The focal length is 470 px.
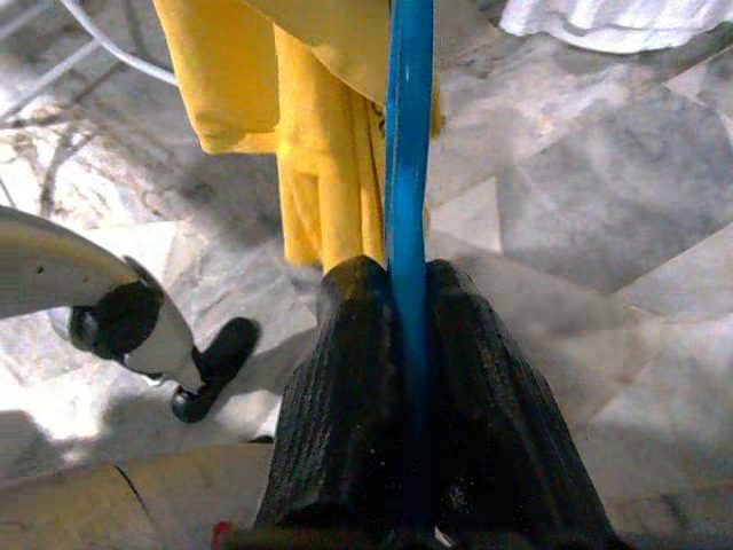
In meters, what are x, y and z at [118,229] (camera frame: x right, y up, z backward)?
(-0.474, 0.081, -0.886)

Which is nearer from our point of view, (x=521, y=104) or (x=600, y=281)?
(x=600, y=281)

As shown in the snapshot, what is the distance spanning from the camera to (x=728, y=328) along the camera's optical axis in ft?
2.367

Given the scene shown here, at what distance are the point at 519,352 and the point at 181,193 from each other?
93.3cm

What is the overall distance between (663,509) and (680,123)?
0.674 meters

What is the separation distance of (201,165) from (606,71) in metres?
0.837

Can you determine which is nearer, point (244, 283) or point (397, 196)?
point (397, 196)

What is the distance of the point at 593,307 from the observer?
2.457ft

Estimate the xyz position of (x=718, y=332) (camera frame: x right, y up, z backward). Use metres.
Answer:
(0.550, -0.094, -0.720)

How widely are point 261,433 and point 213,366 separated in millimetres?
127

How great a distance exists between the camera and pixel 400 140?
0.248 feet

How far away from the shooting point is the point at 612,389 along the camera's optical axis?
703 millimetres

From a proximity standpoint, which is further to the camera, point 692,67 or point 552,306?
point 692,67

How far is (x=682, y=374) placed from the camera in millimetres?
703

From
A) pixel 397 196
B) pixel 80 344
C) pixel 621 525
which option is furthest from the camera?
pixel 621 525

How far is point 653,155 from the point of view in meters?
0.846

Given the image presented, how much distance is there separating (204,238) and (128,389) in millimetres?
286

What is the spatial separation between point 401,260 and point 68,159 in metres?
1.121

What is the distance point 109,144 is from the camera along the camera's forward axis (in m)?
0.975

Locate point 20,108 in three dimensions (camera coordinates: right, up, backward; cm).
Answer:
(-78.4, 37.2, -104.8)

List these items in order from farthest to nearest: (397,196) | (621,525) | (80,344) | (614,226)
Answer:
(614,226)
(621,525)
(80,344)
(397,196)

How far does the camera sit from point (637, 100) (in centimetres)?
89.5

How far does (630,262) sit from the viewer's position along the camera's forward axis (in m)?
0.773
